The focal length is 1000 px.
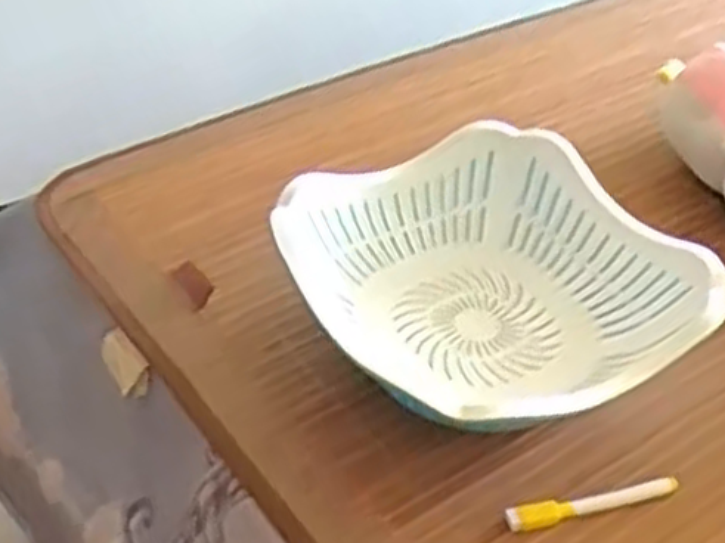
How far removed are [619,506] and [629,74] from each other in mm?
581

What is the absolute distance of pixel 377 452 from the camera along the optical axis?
66.2cm

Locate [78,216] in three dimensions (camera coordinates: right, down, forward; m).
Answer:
(-0.241, -0.047, 0.839)

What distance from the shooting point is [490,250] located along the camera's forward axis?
798 mm

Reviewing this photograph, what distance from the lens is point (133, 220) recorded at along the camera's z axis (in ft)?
2.723

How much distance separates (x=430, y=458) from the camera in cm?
65.7

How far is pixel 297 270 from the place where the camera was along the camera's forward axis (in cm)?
66.1

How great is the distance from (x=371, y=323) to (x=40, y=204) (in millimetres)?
333

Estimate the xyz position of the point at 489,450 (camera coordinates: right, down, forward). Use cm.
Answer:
(8.4, 11.8, 65.9)

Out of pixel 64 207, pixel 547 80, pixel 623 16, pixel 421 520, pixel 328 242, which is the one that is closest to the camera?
pixel 421 520

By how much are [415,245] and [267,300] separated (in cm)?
12.3

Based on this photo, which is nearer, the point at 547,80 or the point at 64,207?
the point at 64,207

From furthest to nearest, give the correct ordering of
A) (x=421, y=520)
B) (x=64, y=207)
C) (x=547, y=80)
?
(x=547, y=80) > (x=64, y=207) > (x=421, y=520)

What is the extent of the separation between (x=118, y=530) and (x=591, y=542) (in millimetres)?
340

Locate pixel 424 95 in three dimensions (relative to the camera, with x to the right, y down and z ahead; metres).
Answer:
(0.063, -0.178, 1.010)

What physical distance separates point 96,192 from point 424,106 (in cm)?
33.4

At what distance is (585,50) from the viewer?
1.078 meters

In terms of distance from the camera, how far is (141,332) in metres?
0.742

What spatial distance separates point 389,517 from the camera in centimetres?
62.7

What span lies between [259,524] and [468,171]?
0.325m

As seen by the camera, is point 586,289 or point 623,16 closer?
point 586,289

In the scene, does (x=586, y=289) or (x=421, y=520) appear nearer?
(x=421, y=520)

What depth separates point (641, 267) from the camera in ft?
2.392
